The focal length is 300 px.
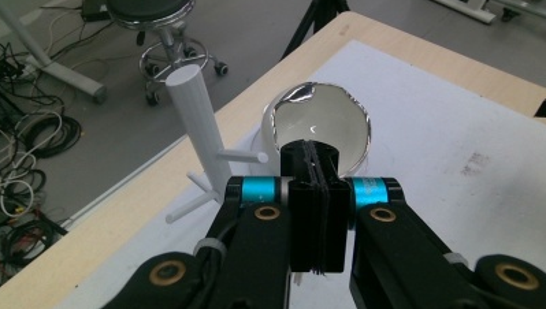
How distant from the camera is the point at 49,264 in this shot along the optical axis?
14.85 inches

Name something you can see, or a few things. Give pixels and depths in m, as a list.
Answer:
- bowl (323, 122): 0.398 m
- post (196, 125): 0.177 m

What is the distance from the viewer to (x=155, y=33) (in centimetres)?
172.5

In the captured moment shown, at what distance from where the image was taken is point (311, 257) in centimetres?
8.7

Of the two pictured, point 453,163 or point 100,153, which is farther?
point 100,153

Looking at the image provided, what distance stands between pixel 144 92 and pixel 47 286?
124.8 centimetres

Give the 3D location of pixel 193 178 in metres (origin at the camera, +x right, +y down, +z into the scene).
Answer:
(-0.079, 0.024, 0.298)

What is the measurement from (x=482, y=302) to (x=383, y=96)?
493mm

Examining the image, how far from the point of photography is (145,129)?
1334 millimetres

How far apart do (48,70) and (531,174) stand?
1.866 m

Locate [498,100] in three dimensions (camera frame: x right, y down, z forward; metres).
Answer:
(0.396, -0.095, 0.508)

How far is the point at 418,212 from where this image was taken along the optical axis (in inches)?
15.02

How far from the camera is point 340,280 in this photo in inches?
13.35

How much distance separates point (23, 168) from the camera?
1209 millimetres

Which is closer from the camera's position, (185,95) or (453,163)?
(185,95)

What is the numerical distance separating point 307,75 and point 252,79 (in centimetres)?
97.7

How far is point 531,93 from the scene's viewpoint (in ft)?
1.692
